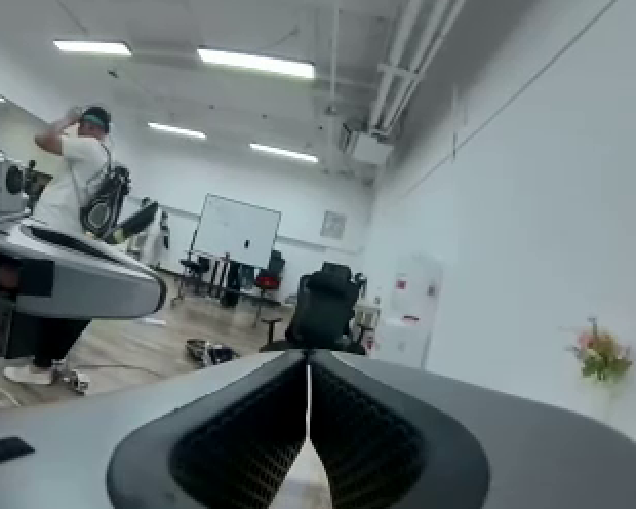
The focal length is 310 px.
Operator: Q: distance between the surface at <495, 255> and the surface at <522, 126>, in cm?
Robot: approx 65.3 centimetres
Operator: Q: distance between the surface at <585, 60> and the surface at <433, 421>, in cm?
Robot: approx 141.0 centimetres
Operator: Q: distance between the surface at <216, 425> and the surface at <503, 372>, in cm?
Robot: approx 138.8 centimetres
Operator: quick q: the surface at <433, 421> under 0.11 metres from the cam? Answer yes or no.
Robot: Yes.
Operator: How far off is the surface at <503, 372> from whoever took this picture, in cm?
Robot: 114.3 centimetres from the camera.
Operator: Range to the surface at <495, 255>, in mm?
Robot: It's about 1412 millimetres away.
